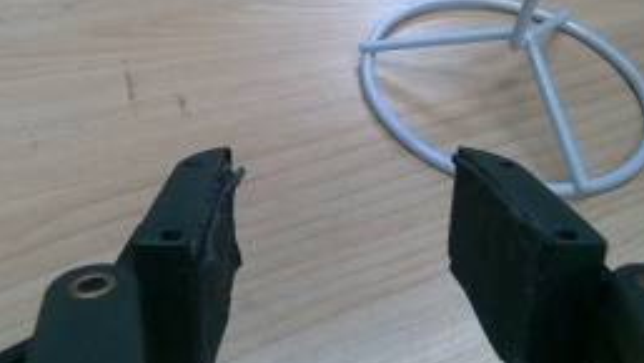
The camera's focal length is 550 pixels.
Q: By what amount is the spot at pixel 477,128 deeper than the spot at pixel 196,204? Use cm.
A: 16.1 centimeters
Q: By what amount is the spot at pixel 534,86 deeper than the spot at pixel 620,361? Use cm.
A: 19.8 centimeters
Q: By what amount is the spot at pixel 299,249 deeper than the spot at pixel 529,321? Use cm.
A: 11.9 centimeters
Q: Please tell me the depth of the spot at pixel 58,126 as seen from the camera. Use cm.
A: 22.4 centimeters
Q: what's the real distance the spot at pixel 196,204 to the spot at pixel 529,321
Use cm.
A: 5.1 centimeters
